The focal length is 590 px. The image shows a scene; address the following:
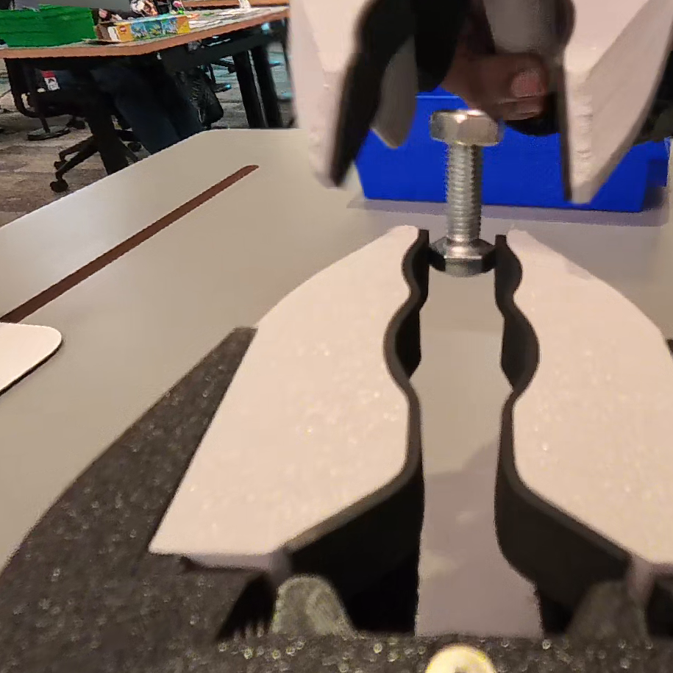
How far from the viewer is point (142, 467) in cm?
8.1

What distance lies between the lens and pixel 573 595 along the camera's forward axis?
71 mm

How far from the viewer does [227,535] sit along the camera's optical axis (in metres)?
0.07

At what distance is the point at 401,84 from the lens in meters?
0.16

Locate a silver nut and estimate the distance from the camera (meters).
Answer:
[465,127], 0.106 meters

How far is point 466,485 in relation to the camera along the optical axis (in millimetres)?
269

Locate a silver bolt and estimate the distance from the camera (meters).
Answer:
(463, 184), 0.114 meters

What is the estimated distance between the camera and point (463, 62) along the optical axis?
0.18 meters

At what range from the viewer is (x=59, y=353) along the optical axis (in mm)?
436

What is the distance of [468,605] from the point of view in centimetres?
22.4

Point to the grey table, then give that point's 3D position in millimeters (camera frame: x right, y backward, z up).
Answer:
(129, 307), at (-138, -476, 27)
